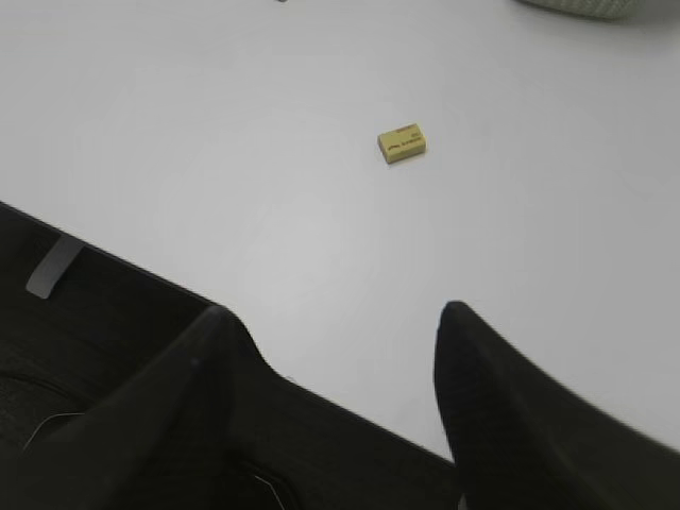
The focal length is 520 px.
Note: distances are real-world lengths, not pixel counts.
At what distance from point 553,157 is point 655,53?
5.61 inches

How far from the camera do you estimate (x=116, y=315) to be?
1.02 metres

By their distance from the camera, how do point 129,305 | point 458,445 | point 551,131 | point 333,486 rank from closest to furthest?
1. point 458,445
2. point 551,131
3. point 333,486
4. point 129,305

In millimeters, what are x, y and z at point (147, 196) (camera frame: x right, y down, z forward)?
(-145, -30, 390)

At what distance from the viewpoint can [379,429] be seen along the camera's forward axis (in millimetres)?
316

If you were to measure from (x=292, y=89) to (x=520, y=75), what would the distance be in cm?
18.6

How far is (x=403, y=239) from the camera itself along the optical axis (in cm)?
36.5

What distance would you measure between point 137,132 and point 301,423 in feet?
2.20

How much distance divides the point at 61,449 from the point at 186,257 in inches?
12.10

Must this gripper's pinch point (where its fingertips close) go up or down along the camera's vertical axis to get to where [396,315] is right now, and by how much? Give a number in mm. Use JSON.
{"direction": "down", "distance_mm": 27}

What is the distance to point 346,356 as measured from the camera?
33.2cm

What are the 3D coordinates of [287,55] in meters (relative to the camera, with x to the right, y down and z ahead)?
(-0.047, -0.154, 0.447)

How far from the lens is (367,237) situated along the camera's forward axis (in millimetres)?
367

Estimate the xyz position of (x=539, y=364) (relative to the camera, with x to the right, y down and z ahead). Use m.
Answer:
(0.122, 0.080, 0.324)

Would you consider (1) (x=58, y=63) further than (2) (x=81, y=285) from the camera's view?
No

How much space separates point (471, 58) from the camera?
1.433 ft

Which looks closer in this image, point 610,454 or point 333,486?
point 610,454

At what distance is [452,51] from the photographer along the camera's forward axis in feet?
1.45

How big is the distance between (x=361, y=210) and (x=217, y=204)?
107mm

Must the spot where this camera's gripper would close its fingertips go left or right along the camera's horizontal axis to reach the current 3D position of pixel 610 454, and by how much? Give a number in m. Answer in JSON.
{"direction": "right", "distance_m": 0.034}

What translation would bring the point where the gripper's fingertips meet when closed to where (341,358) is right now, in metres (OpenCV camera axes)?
(0.001, 0.053, 0.210)

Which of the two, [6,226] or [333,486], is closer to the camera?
[333,486]

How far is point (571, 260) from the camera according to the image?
0.35 meters

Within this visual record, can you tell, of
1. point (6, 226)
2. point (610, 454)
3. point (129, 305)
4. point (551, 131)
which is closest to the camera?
point (610, 454)

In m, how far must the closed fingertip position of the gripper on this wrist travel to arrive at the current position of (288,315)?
0.23

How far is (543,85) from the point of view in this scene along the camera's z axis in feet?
1.38
